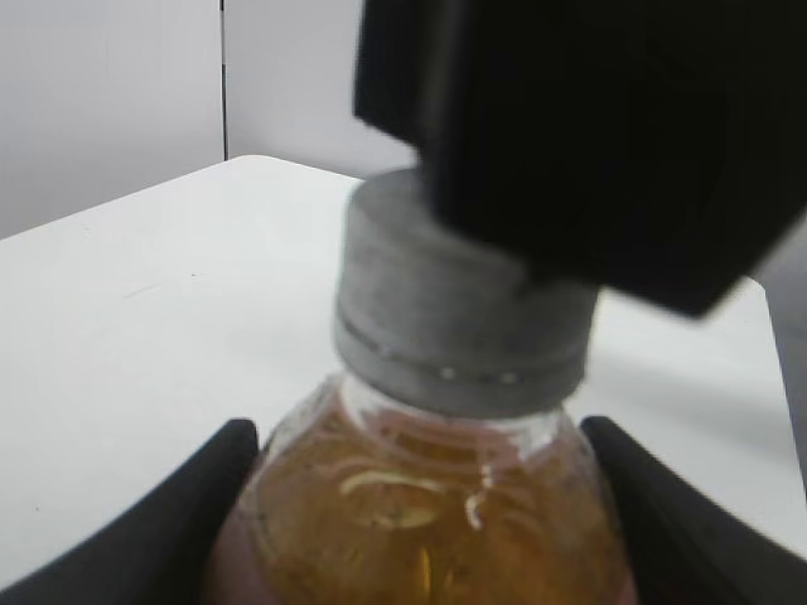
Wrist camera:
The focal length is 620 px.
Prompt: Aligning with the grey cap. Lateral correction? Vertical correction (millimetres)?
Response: 2 millimeters to the right and 47 millimeters up in the tool frame.

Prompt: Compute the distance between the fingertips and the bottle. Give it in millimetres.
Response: I'd put it at 45 millimeters.

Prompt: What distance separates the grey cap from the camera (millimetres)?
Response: Somewhere near 67 millimeters.

